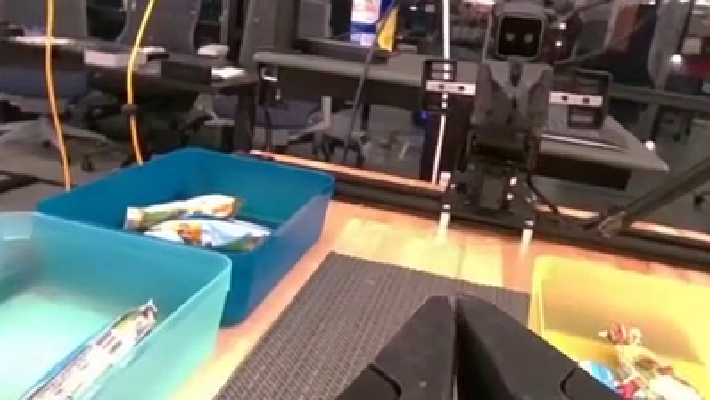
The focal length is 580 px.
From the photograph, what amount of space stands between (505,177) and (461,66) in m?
0.19

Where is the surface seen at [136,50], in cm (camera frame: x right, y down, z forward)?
(-80.4, -55.0, 218.9)

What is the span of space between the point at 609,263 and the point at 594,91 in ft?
0.73

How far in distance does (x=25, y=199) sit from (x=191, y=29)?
1.35 meters

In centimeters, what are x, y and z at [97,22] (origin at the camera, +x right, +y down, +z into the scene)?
(-163.1, -112.5, 377.1)

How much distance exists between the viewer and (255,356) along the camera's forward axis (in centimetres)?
41.1

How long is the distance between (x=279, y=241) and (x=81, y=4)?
368.6 cm

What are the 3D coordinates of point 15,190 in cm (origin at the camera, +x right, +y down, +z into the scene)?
(-176.5, -4.9, 308.4)

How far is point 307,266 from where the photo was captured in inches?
22.29

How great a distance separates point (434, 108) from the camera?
0.62 m

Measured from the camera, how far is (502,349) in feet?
0.25

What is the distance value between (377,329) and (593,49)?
3.50 metres

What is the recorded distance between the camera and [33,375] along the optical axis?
1.187 ft

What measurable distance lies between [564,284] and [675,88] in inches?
138.67

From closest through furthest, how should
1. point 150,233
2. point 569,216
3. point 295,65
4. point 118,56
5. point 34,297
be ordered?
point 34,297 < point 150,233 < point 569,216 < point 295,65 < point 118,56

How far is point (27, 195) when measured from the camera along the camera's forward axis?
3.04 m

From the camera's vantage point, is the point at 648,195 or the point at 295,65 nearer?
the point at 648,195

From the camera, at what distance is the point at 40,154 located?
3703 millimetres

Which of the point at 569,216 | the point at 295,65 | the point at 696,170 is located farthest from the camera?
the point at 295,65

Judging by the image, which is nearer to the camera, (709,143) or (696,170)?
(696,170)

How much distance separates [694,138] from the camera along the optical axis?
3.46 metres

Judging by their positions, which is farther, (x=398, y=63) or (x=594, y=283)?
(x=398, y=63)

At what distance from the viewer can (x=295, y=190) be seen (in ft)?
2.17
